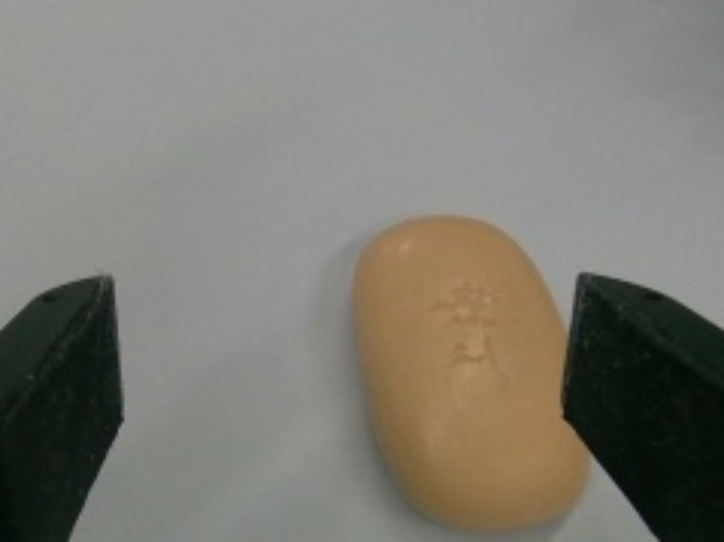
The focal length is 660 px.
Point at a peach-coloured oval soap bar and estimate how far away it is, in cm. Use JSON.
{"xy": [461, 331], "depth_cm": 17.1}
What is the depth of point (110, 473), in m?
0.177
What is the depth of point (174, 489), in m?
0.175
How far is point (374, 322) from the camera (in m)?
0.179
